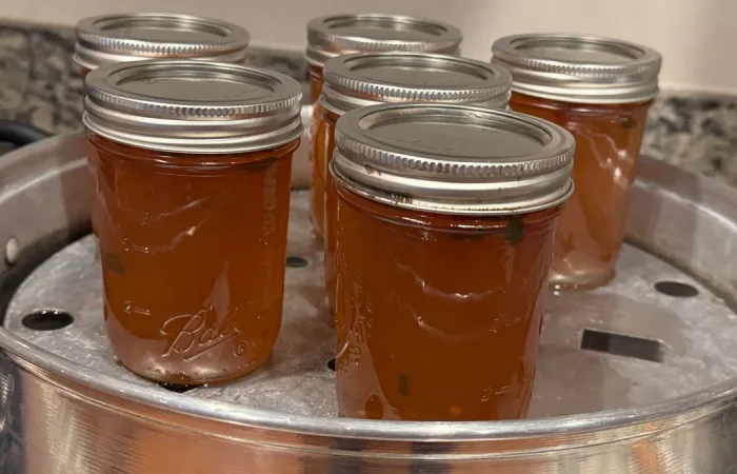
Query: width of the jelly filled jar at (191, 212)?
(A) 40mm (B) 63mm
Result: B
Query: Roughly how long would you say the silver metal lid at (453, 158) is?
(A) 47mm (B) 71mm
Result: B
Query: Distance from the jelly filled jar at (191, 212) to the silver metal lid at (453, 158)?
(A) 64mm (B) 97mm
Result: B
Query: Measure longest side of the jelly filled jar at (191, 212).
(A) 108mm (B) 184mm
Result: A
